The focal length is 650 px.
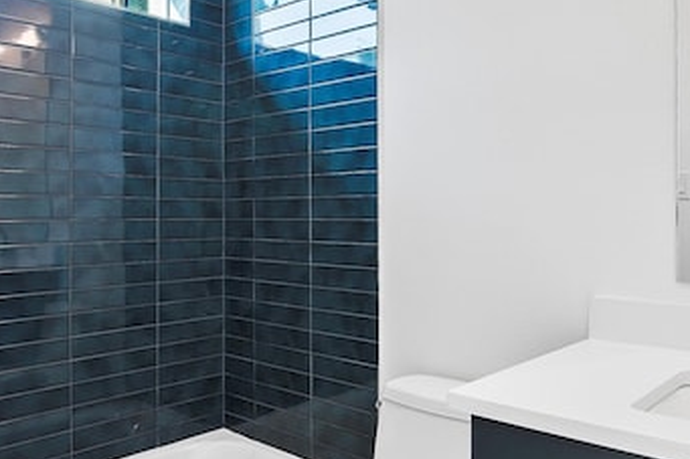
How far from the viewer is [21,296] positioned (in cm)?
203

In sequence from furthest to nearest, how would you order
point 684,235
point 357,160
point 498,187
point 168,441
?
1. point 168,441
2. point 357,160
3. point 498,187
4. point 684,235

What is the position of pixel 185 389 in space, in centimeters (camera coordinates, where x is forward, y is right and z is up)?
(244, -58, -58)

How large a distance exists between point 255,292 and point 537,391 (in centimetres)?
148

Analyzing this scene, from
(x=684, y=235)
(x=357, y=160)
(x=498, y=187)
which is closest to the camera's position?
(x=684, y=235)

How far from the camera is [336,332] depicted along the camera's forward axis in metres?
2.12

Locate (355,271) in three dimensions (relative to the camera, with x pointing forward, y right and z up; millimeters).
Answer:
(2056, 36, -133)

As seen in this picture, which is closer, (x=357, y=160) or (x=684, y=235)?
(x=684, y=235)

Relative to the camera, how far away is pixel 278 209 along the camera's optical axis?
7.54 feet

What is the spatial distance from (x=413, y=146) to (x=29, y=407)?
141 centimetres

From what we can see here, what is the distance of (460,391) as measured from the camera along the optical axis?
1.09 m

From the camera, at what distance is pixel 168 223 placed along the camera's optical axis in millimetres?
2377

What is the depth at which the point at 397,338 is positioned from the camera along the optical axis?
196 centimetres

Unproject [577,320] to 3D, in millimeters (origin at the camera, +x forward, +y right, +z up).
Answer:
(1571, 573, -223)

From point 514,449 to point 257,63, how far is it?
1.76m

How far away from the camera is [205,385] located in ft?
8.20

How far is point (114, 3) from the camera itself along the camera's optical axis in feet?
7.72

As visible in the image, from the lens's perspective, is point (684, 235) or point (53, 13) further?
point (53, 13)

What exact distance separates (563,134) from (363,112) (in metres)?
0.67

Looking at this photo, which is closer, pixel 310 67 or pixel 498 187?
pixel 498 187

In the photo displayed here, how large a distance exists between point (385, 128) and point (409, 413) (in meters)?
0.84

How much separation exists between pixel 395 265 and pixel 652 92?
2.84ft

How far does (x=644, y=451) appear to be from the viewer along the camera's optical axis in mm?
865
